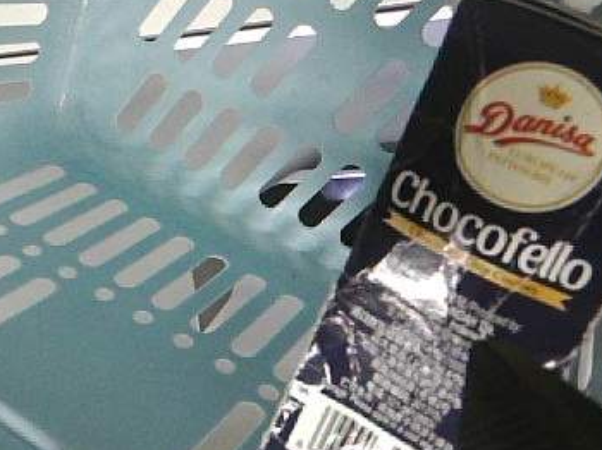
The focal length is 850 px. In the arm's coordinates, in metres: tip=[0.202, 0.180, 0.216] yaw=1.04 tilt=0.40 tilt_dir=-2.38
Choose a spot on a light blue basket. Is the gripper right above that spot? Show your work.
Light blue basket: pixel (26, 181)
Going straight down, the gripper lands at: (307, 298)
Error right in the picture ~ -0.157 m
Error up in the picture ~ -0.024 m (as if seen from straight overhead; perspective puts the point's pixel above the landing spot)
Picture right, in the arm's axes = (cos(yaw), sin(yaw)) = (cos(1.04), sin(1.04)) = (0.506, 0.862)
Picture up, in the arm's axes = (-sin(yaw), cos(yaw)) = (-0.862, 0.506)
Move = error right * picture right + error up * picture up = -0.157 * (0.506, 0.862) + (-0.024) * (-0.862, 0.506) = (-0.059, -0.147) m
Goal = tip + move = (0.202, 0.180) + (-0.059, -0.147) = (0.143, 0.033) m
Distance to move = sqrt((-0.059)**2 + (-0.147)**2) = 0.158 m
Lined up (within 0.02 m)? 0.158 >= 0.02, so no
